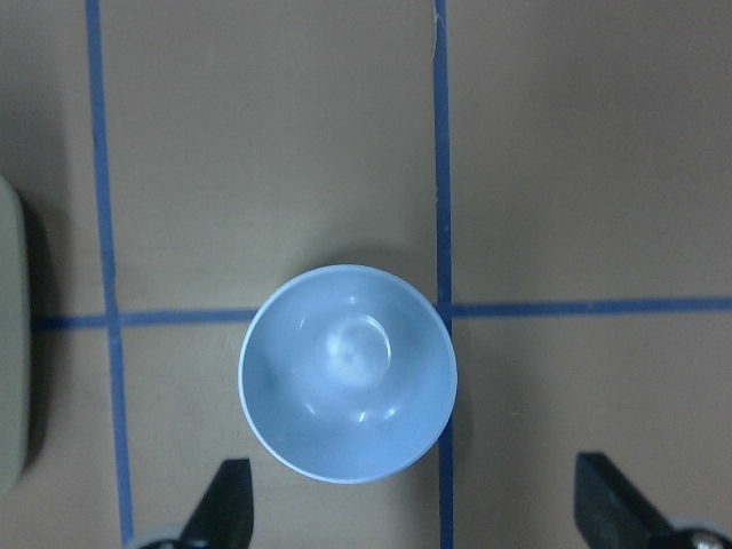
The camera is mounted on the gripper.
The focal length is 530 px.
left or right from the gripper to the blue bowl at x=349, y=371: Left
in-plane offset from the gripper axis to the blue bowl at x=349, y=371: Left 2.5 cm; down 2.1 cm
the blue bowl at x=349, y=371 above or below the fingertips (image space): Above
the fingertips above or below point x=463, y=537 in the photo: Above
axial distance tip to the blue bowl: 17.2 cm
